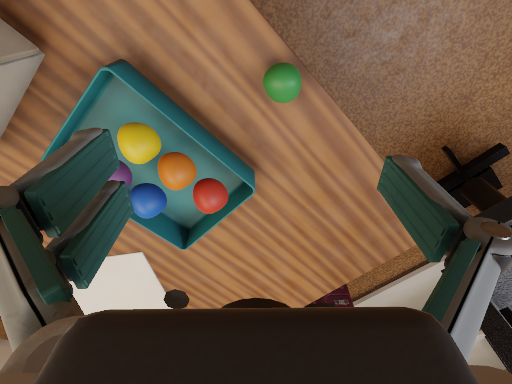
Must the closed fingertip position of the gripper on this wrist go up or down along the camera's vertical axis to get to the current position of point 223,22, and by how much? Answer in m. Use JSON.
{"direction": "up", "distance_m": 0.174}

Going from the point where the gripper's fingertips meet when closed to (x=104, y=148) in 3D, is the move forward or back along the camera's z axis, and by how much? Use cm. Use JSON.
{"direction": "back", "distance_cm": 1.8}

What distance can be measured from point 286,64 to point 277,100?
0.126 feet

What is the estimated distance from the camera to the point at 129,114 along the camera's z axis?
357 millimetres

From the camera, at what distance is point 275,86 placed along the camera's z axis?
30.4cm

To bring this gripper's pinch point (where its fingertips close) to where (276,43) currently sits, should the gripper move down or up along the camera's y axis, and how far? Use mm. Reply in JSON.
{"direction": "up", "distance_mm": 158}

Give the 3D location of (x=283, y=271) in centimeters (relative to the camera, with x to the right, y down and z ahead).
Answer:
(5.2, 15.2, 53.7)

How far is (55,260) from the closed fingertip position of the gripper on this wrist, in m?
0.082

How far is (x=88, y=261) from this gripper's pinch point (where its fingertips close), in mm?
75

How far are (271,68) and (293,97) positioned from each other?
0.040m

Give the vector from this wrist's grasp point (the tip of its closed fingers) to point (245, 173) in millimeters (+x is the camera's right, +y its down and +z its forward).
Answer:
(-12, -15, 241)

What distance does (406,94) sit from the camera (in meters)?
1.122

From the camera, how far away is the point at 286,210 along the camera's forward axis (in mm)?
453

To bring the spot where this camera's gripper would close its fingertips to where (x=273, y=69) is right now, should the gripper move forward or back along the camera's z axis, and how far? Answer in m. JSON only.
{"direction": "forward", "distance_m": 0.172}

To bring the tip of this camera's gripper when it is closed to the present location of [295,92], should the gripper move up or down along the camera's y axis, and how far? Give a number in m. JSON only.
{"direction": "up", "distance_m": 0.101}

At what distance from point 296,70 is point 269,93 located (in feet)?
0.123

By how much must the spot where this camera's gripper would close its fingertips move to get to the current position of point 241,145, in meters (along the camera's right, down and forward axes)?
(-0.018, -0.055, 0.254)

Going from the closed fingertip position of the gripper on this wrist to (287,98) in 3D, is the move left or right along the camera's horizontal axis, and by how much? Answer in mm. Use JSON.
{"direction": "right", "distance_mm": 37}

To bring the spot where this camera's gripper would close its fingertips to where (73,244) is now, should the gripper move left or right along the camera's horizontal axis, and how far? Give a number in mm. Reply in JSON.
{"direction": "left", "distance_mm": 63}

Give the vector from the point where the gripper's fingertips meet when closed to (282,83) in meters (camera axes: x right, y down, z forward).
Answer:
(0.030, -0.107, 0.168)
